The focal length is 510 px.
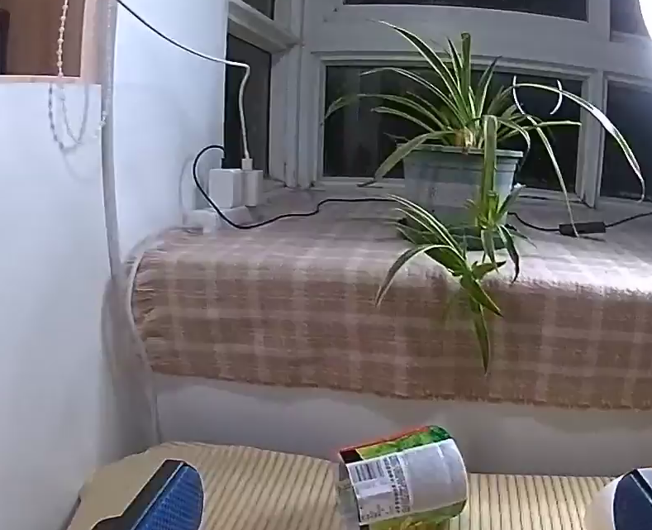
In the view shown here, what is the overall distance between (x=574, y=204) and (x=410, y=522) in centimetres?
98.4

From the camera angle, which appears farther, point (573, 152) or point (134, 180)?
point (573, 152)

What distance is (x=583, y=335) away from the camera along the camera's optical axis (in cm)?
44.7

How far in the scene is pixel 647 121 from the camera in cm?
106.3

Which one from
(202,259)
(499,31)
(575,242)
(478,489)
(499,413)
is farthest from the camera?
(499,31)

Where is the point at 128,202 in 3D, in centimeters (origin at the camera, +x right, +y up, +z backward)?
(-23.2, 7.6, -56.2)

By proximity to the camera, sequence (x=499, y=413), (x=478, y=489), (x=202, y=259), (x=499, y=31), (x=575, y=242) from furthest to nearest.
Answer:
(x=499, y=31) > (x=575, y=242) > (x=202, y=259) > (x=499, y=413) > (x=478, y=489)

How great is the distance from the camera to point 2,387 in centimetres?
37.7

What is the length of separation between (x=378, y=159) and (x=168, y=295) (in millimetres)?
832

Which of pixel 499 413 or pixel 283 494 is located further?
pixel 499 413

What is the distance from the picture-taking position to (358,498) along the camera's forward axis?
351mm

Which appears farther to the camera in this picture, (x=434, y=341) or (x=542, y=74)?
(x=542, y=74)

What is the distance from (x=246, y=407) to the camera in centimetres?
55.3

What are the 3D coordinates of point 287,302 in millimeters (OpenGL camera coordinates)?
(-39, -37, -509)

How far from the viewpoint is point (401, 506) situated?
0.357m

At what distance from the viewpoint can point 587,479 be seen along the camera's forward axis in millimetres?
436

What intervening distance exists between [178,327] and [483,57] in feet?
3.094

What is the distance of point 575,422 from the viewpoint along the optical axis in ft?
1.550

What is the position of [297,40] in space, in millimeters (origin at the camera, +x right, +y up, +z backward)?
(-84, 544, -1155)

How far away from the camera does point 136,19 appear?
0.524 meters

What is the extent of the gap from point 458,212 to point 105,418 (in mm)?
471

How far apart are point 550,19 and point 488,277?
908mm

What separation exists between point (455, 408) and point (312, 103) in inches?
35.71
